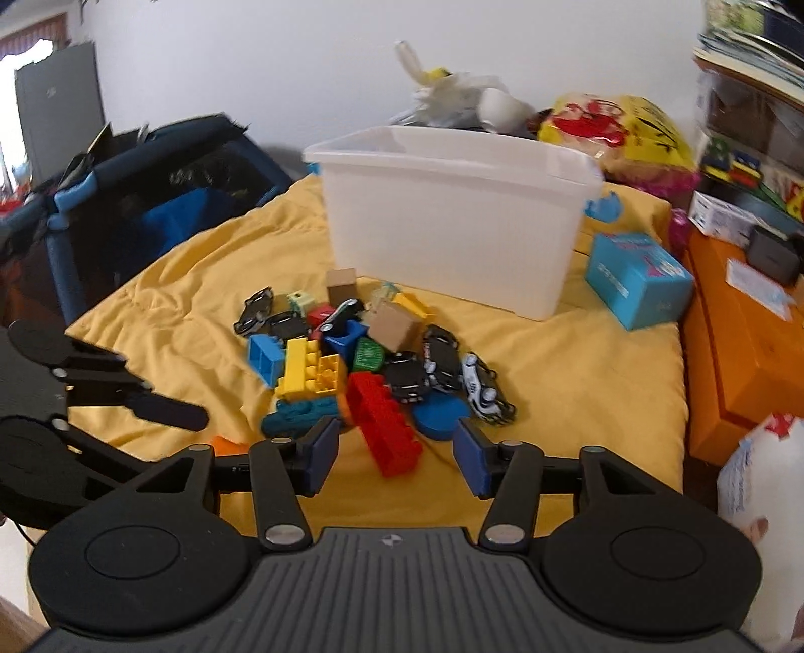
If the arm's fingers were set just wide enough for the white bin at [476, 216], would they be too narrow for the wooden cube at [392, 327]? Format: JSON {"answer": "no"}
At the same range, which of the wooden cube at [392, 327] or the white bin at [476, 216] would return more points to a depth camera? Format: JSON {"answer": "the white bin"}
